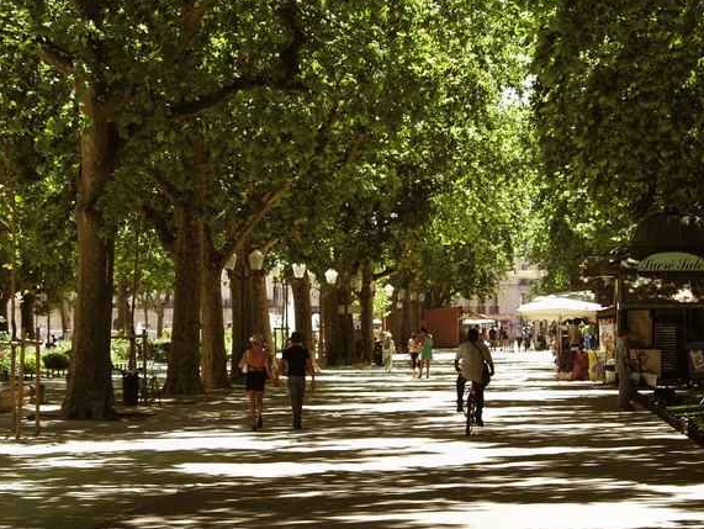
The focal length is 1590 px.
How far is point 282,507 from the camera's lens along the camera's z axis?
1425 cm

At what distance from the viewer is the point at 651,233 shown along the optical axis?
117ft

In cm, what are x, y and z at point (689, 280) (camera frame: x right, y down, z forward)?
(751, 36, 3546)

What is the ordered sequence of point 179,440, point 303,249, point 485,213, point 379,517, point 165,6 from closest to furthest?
point 379,517 → point 179,440 → point 165,6 → point 303,249 → point 485,213

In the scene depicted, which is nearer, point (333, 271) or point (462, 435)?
point (462, 435)

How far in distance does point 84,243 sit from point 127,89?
315 centimetres

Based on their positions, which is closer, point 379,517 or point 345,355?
point 379,517

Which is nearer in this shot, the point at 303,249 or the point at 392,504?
the point at 392,504

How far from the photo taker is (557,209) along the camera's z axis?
56960mm

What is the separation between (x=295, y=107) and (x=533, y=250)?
41730 millimetres

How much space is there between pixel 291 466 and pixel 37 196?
27.3m

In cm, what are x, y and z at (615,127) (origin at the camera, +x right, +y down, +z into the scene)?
(492, -255, 2972)

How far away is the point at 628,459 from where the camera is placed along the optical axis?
755 inches

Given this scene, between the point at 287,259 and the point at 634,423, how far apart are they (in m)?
27.3

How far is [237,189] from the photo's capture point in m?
43.6

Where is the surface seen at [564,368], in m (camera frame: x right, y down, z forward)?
(6.91, 3.38, 52.00)

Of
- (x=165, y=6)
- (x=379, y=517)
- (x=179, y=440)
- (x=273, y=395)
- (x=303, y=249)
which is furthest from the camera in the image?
(x=303, y=249)

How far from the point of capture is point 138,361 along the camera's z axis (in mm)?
64478

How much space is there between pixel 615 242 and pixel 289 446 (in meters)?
31.9

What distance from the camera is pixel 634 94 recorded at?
29.4m

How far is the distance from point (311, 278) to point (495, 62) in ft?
53.2

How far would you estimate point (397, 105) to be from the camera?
103ft

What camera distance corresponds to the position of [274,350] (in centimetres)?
5325
